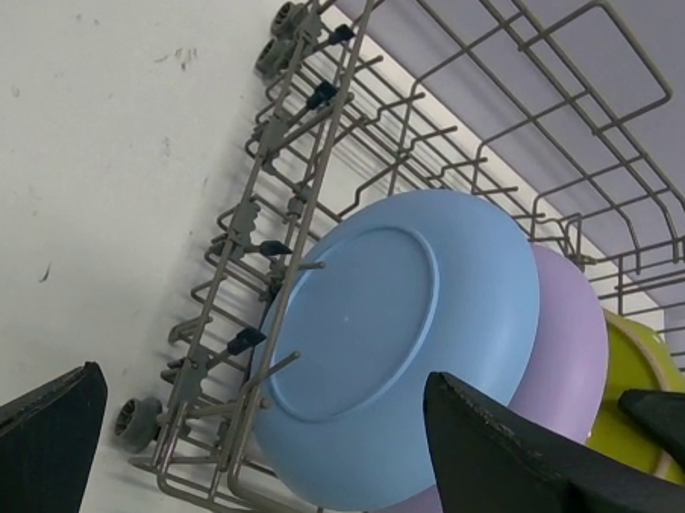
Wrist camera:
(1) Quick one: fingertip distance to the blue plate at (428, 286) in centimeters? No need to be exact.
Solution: 17 cm
